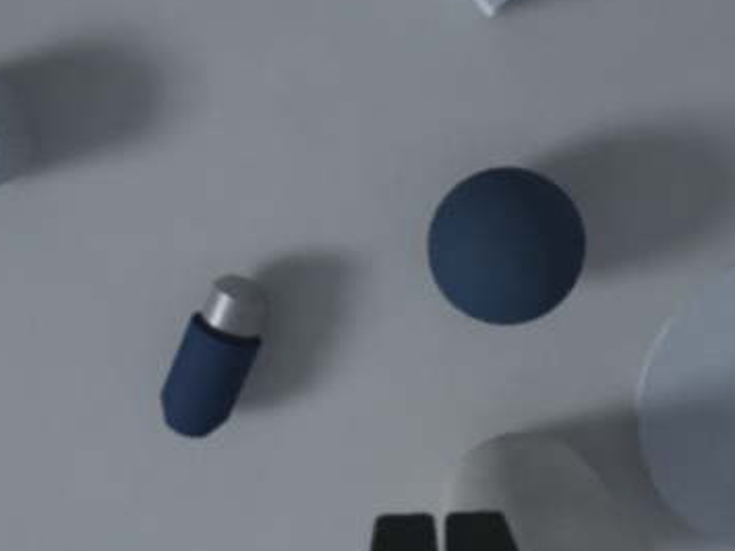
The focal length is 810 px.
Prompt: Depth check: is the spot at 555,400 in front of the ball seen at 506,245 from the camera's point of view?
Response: no

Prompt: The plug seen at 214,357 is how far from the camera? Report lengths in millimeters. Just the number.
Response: 215

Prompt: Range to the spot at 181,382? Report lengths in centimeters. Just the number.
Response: 21.9

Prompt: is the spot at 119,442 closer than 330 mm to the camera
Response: yes

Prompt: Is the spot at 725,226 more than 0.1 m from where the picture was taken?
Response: yes

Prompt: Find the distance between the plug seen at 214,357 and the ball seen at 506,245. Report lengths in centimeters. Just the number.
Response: 8.3

